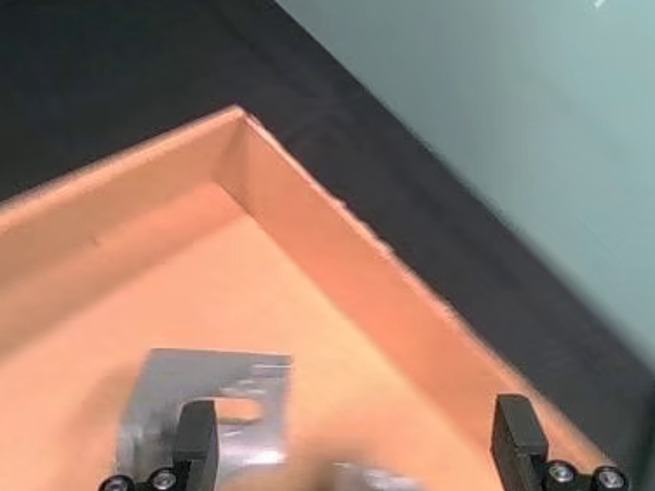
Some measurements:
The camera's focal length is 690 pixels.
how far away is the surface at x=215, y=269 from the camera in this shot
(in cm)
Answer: 27.4 centimeters.
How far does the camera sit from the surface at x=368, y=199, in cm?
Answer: 34.2 centimeters.
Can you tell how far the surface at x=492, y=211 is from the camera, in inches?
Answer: 15.0 inches.
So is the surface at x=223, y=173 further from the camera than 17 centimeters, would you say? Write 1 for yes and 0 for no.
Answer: 1
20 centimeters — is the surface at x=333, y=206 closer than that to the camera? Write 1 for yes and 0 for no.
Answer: 0
